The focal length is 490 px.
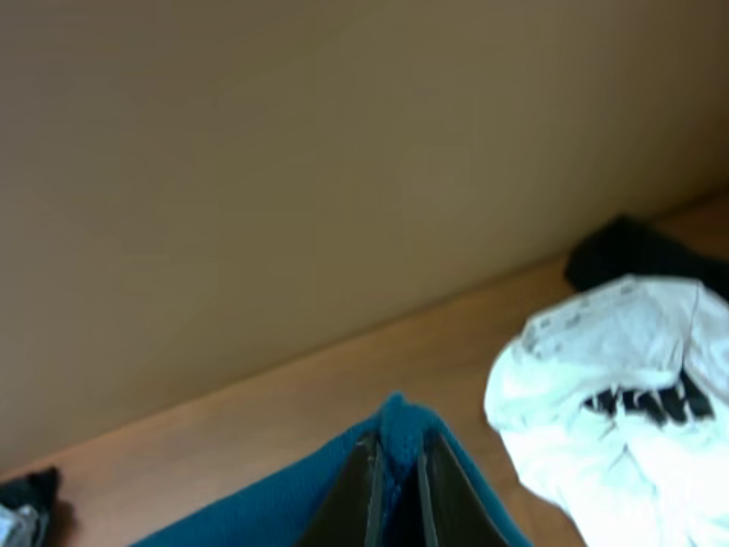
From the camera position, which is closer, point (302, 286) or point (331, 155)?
point (331, 155)

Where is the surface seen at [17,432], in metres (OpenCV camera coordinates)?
(-0.519, 0.239, 0.786)

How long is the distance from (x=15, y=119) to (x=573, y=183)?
1.899 feet

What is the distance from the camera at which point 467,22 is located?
1.382ft

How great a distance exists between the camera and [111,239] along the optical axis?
540mm

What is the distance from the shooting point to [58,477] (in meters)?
0.812

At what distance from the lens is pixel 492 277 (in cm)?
72.5

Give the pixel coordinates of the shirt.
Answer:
(292,509)

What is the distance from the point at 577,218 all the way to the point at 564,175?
9.4cm

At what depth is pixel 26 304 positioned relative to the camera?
591 millimetres

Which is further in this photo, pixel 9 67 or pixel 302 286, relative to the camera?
pixel 302 286

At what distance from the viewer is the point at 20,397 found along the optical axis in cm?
72.0

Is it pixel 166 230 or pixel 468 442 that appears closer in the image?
pixel 166 230

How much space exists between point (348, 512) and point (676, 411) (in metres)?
0.569

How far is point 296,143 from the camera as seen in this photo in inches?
19.26

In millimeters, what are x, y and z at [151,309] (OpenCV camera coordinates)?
(-262, 44, 635)

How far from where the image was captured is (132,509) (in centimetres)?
72.3

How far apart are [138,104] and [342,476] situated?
0.441m
